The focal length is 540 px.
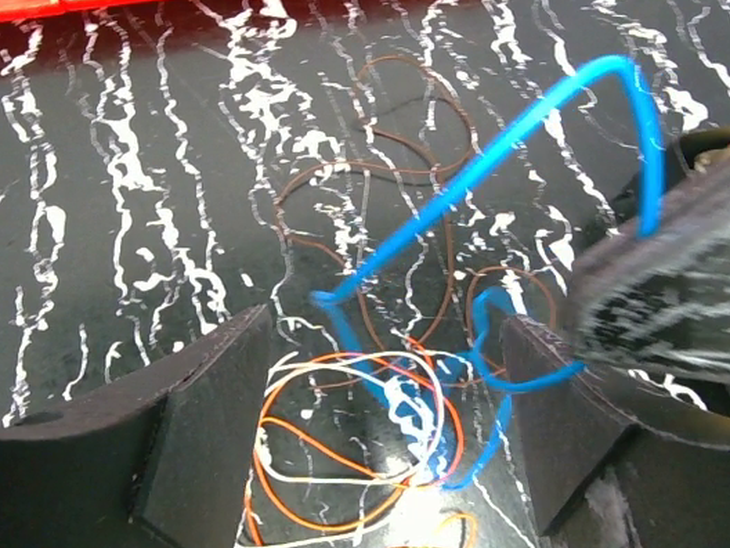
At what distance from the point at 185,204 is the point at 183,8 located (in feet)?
0.582

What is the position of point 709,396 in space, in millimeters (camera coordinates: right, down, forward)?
(233, 83, 350)

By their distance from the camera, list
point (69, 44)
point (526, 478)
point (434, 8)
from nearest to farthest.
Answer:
point (526, 478)
point (69, 44)
point (434, 8)

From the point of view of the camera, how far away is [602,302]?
0.076 meters

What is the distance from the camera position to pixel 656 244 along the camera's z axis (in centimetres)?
7.5

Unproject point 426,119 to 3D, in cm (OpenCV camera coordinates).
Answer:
(4.8, -12.0, 41.3)

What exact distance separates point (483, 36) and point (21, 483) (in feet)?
1.541

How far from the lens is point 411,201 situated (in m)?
0.388

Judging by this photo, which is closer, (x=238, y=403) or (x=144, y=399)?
(x=144, y=399)

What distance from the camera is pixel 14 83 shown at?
1.320ft

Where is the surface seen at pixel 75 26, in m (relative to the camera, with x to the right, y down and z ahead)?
(-0.224, -0.192, 0.423)

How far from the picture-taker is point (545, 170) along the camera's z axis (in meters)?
0.404

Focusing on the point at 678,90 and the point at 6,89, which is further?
the point at 678,90

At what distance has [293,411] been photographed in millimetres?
334

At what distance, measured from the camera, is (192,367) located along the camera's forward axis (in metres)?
0.101

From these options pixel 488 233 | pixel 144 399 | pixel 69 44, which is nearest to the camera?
pixel 144 399

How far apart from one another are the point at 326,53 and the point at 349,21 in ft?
0.128

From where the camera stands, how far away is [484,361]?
350 millimetres

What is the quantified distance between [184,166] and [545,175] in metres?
0.266

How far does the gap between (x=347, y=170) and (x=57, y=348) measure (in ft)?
0.719

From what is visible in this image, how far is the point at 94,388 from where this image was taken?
1.091 feet

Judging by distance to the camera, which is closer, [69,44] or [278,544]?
[278,544]

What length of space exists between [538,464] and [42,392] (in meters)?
0.321
